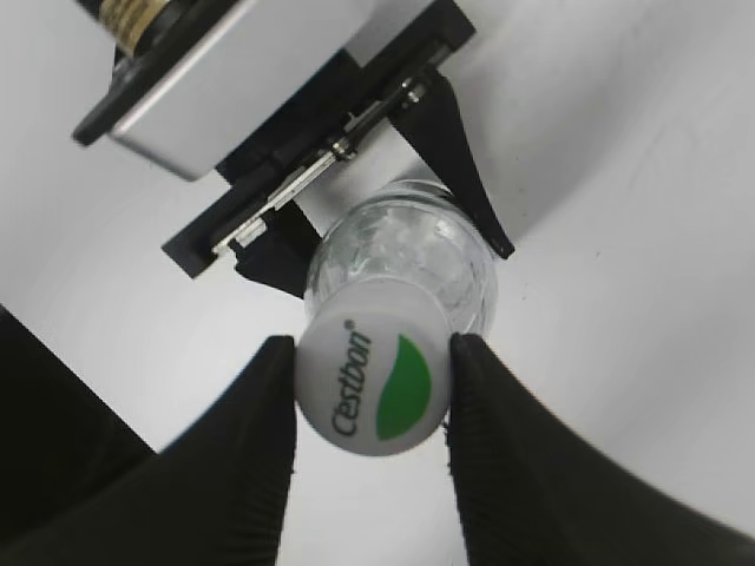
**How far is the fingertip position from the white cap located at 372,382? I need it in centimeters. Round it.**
2

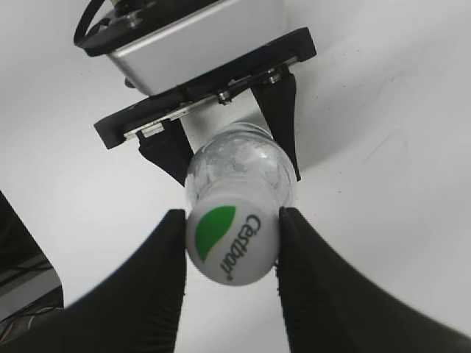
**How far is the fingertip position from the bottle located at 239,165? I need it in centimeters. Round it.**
4

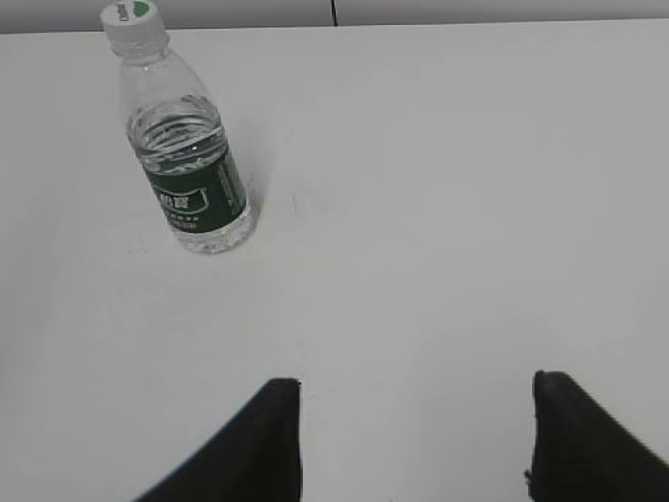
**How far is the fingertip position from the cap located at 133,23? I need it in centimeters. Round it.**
30

